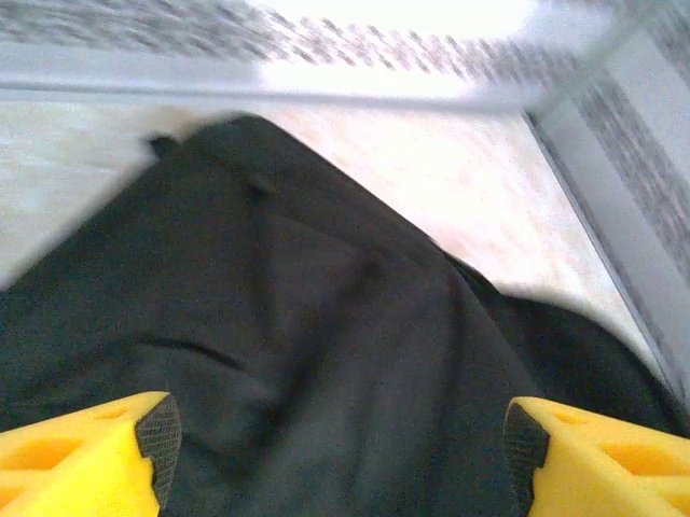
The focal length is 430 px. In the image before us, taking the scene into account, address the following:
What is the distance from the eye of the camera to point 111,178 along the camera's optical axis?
0.412 m

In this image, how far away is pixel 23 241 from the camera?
1.179ft

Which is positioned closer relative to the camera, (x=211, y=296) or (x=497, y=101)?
(x=211, y=296)

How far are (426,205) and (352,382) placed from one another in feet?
1.089

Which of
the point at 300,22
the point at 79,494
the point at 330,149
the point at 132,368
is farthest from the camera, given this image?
the point at 330,149

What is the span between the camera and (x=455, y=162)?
0.598 m

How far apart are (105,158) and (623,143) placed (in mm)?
718

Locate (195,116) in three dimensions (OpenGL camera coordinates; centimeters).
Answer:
(-16.1, 16.5, -47.9)

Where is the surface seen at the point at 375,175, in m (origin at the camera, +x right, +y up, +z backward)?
(0.048, 0.110, -0.534)

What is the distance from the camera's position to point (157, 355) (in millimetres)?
251

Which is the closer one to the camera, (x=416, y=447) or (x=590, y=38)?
(x=416, y=447)

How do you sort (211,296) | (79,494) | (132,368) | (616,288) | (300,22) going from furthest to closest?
(616,288) > (300,22) > (211,296) > (132,368) > (79,494)

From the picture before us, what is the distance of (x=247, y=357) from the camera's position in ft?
0.845

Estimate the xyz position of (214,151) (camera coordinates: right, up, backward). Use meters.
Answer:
(-0.097, 0.087, -0.332)

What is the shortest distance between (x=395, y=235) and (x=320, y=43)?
0.297 m

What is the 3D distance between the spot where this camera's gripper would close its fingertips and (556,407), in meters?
0.044

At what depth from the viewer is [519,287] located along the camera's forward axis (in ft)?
1.758

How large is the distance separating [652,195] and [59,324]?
0.746m

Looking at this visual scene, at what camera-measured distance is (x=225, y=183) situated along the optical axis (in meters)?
0.323

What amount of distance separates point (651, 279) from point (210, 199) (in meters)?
0.659

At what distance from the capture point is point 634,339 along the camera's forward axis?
566mm

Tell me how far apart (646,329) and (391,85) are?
0.516m

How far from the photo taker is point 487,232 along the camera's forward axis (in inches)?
22.02

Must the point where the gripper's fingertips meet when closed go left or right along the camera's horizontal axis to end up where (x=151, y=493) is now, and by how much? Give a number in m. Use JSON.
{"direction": "left", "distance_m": 0.038}

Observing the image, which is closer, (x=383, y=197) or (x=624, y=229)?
(x=383, y=197)

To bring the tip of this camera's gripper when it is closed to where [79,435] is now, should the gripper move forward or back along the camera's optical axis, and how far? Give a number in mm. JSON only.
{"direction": "back", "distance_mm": 22}

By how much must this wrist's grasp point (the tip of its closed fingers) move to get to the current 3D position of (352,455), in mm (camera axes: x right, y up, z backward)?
(8, -80, -156)
